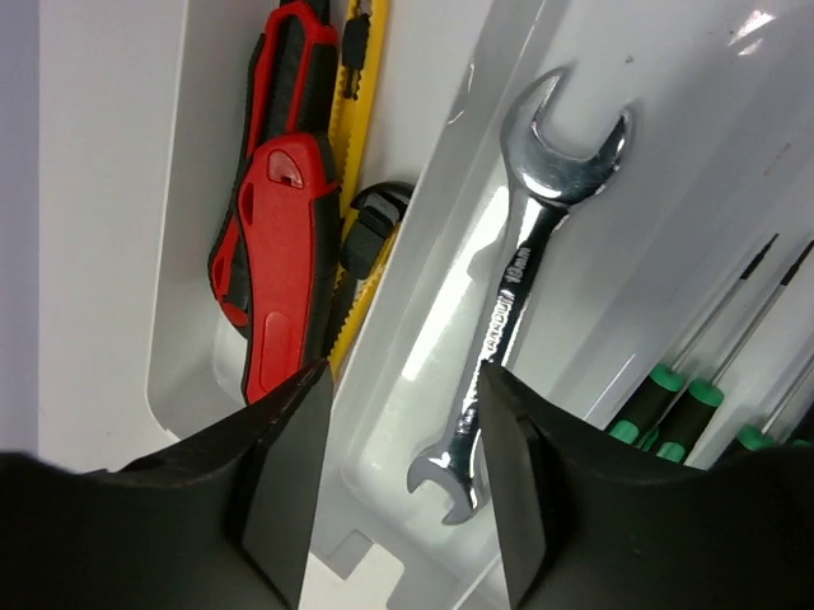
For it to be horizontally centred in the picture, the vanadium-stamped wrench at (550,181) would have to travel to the left.
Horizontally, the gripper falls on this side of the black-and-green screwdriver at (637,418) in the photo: left
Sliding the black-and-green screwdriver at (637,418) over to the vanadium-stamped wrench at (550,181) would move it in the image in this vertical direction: up.
